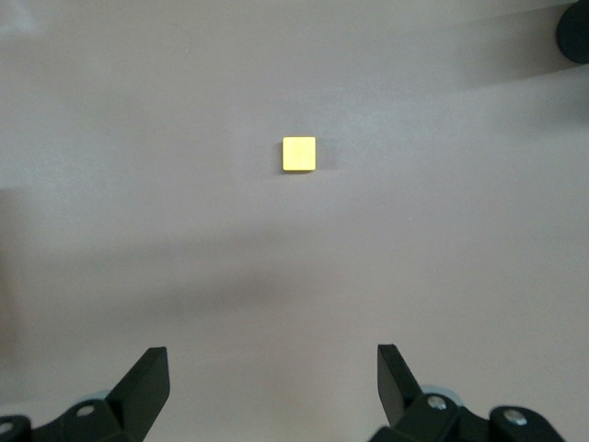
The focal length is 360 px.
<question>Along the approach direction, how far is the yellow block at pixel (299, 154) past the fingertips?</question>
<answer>40.9 centimeters.</answer>
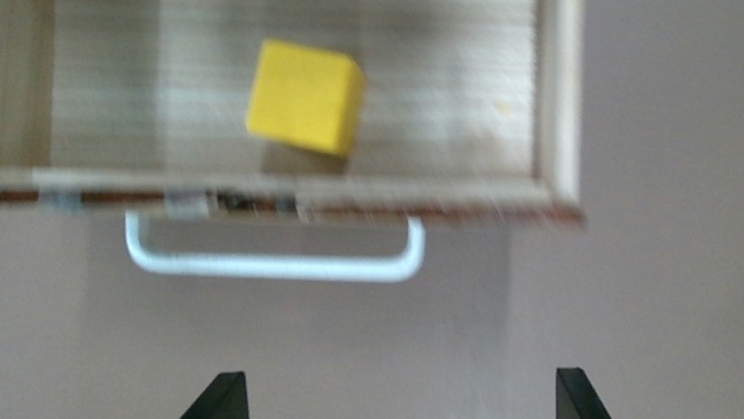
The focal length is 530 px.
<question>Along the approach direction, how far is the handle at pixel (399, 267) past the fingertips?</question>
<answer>12.9 centimeters.</answer>
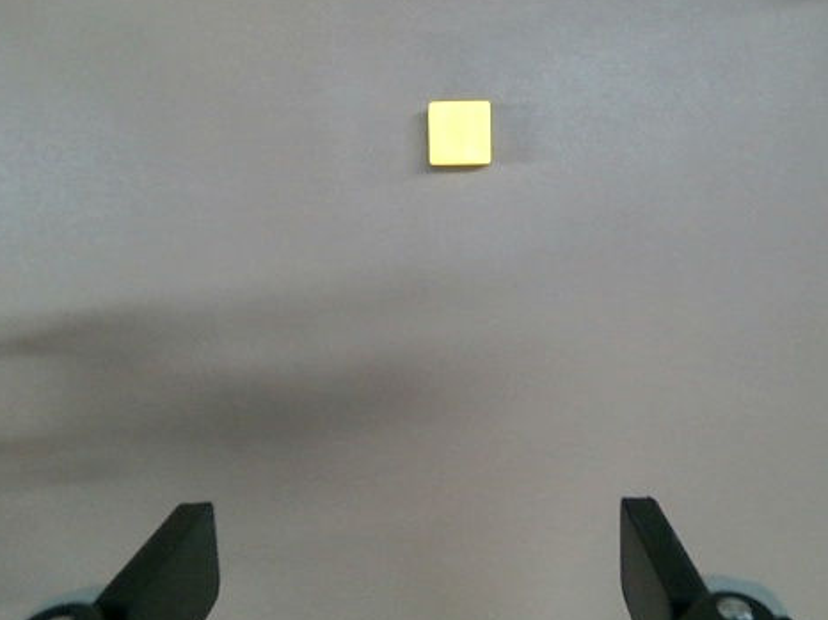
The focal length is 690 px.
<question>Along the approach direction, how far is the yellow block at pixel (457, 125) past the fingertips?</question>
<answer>41.1 centimeters.</answer>
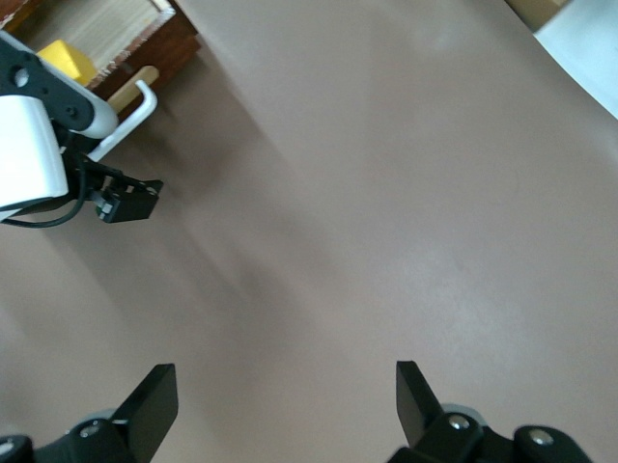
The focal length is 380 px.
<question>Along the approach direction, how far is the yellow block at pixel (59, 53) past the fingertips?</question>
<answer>27.1 centimeters.</answer>
